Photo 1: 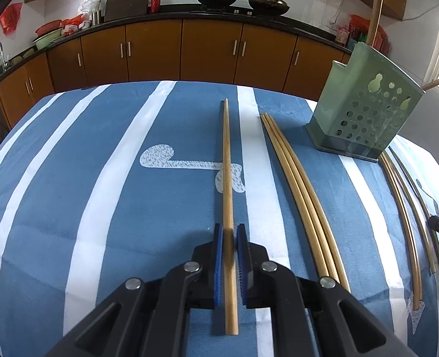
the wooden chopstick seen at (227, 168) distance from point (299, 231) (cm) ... 8.0
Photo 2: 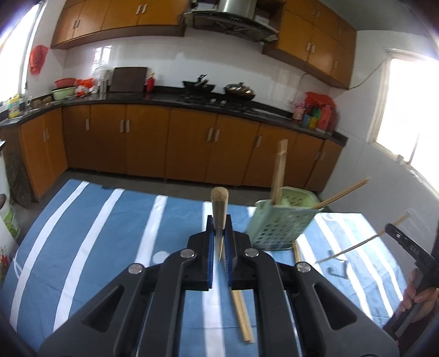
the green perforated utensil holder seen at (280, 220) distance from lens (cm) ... 30.6
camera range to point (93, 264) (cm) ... 22.5
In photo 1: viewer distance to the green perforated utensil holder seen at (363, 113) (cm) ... 16.2
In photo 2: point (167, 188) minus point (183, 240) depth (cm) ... 115.3
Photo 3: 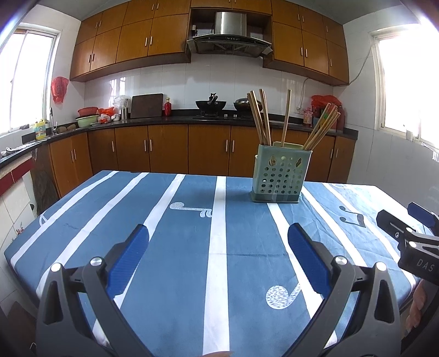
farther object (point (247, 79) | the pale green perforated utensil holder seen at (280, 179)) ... point (247, 79)
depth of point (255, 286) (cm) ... 19.2
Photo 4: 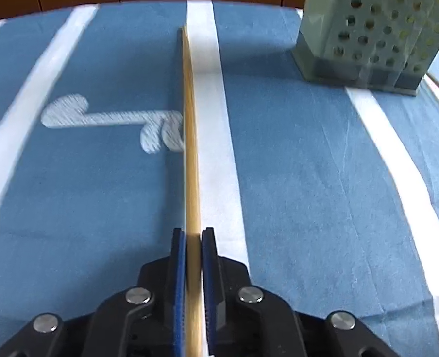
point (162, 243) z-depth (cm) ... 13.5
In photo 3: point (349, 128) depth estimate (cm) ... 160.1
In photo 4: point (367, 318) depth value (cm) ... 12.0
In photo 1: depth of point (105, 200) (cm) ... 13.7
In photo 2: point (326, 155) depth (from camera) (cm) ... 161.6
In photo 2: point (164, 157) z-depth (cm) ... 141.7
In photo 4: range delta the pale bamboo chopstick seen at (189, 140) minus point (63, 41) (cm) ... -6.9
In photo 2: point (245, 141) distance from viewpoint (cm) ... 144.3
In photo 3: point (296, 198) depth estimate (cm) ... 40.9
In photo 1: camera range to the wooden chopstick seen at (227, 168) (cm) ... 16.4
